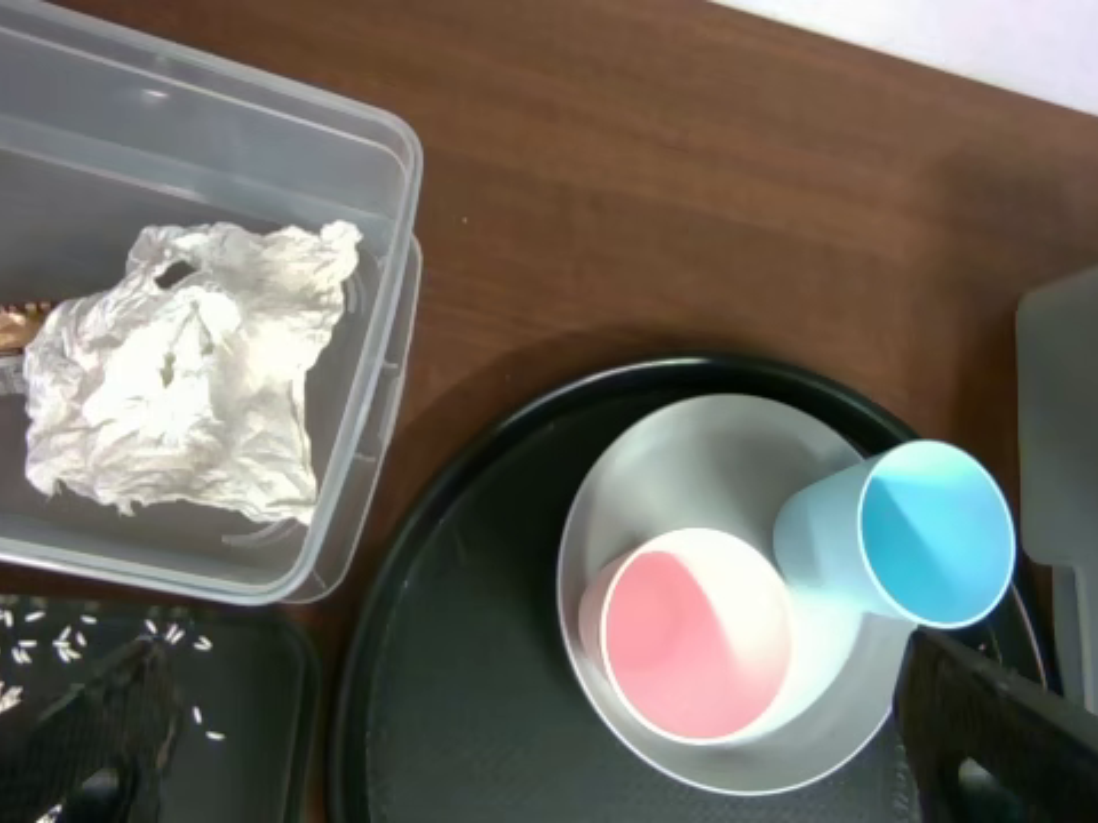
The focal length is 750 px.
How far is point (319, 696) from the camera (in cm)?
32.1
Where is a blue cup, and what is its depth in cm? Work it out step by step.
Pixel: (895, 533)
Endpoints: (878, 614), (918, 442)
Size in pixels = sqrt((918 - 878)^2 + (614 - 442)^2) = 177 px
Physical size ≈ 7.7 cm
Depth = focal length * physical size / size in pixels = 750 * 7.7 / 177 = 32.6 cm
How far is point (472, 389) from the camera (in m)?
0.372
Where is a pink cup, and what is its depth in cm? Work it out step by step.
Pixel: (687, 602)
Endpoints: (681, 531), (690, 741)
Size in pixels = sqrt((690 - 681)^2 + (741 - 531)^2) = 210 px
Physical size ≈ 7.6 cm
Depth = focal length * physical size / size in pixels = 750 * 7.6 / 210 = 27.1 cm
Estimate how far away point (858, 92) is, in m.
0.472
